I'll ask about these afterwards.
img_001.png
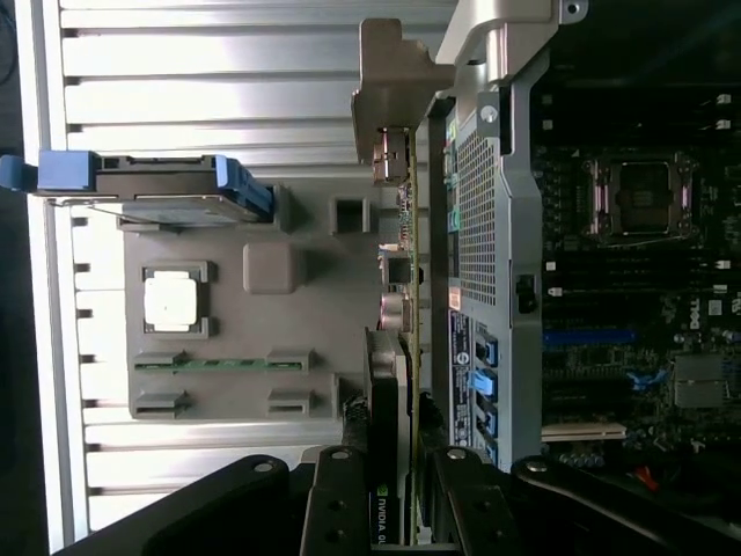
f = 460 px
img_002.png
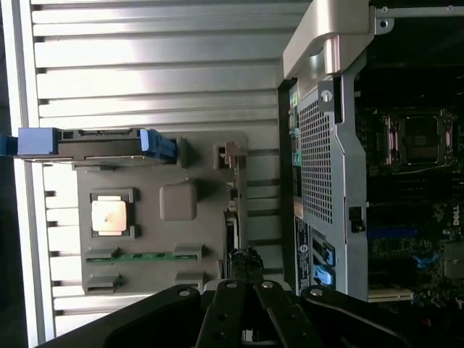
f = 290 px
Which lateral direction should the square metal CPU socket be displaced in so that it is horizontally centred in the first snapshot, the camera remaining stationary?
left

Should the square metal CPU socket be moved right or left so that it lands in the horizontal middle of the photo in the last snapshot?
right

